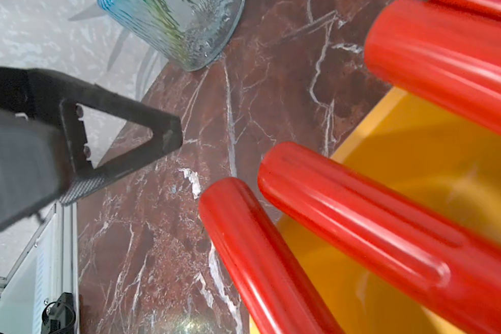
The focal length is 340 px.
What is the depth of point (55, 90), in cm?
17.6
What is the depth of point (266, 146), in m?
0.290
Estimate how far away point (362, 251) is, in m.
0.113
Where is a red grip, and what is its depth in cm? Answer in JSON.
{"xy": [496, 295], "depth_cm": 8.9}
